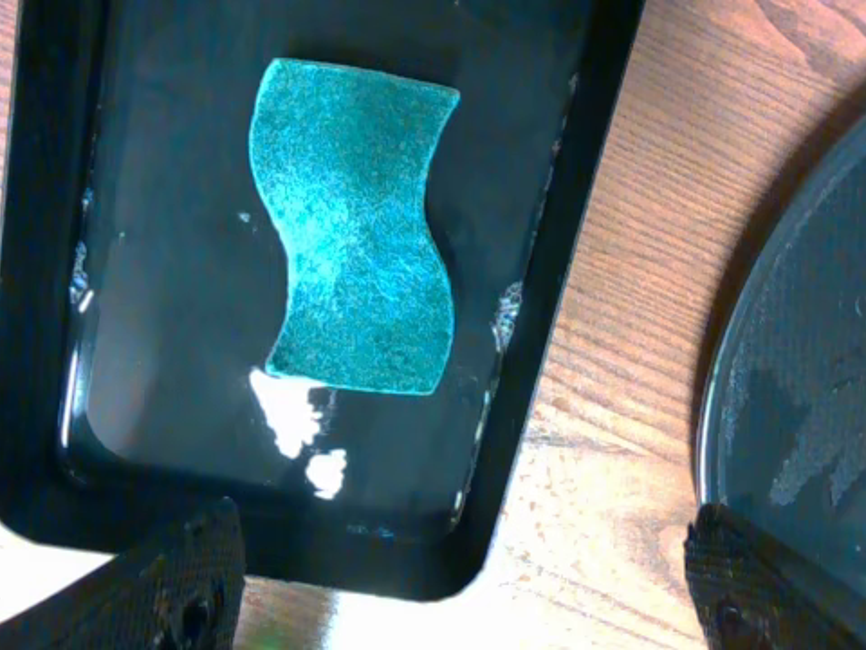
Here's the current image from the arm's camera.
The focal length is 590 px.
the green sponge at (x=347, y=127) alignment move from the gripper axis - 42 mm left; 44 mm up
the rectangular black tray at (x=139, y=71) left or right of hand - Left
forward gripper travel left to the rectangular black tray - 162 mm
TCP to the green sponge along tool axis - 145 mm
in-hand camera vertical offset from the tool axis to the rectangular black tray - 62 mm up
